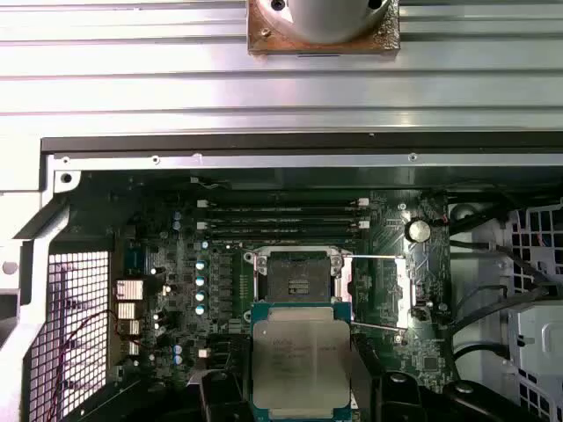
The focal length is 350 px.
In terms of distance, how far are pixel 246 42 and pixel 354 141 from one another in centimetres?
23.9

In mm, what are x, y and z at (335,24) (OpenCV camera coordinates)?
(53, -182, 331)

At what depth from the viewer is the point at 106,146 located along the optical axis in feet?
0.615

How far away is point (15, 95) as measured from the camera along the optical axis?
36.7 centimetres

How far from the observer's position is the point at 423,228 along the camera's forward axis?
324 mm

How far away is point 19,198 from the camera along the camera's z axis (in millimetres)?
191

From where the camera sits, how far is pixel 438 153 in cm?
18.4

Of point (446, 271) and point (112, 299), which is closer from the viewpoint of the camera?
point (112, 299)

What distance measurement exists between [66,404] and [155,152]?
0.191 meters

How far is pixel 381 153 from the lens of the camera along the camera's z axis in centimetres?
18.5

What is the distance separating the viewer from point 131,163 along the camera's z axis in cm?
18.8

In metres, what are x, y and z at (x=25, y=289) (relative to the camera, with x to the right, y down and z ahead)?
(-0.146, 0.043, 0.198)

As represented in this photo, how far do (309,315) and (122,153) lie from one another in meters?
0.130

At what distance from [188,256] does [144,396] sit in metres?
0.239

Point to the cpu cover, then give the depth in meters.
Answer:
(380, 281), 0.327 meters

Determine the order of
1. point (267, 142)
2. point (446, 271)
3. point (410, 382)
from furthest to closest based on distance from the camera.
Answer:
point (446, 271) > point (267, 142) > point (410, 382)

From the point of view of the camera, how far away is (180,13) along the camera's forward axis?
0.366 meters

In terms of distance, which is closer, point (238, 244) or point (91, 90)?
point (238, 244)
